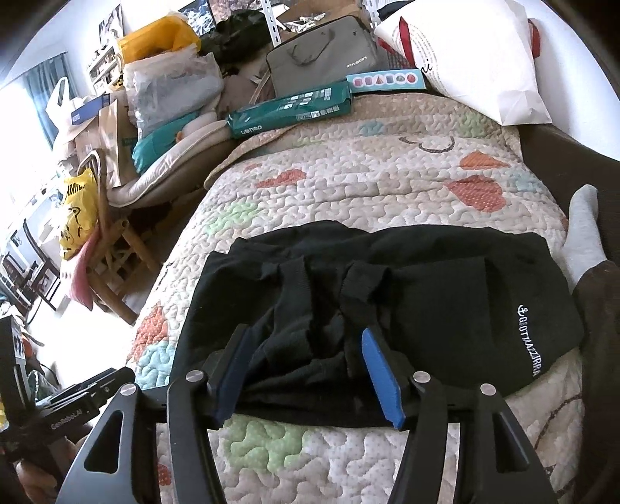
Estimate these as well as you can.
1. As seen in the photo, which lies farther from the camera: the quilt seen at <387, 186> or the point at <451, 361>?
The quilt seen at <387, 186>
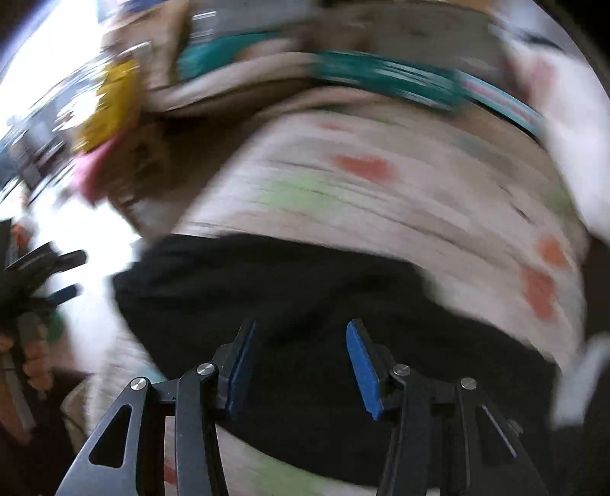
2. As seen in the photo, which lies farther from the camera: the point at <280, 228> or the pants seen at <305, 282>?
The point at <280, 228>
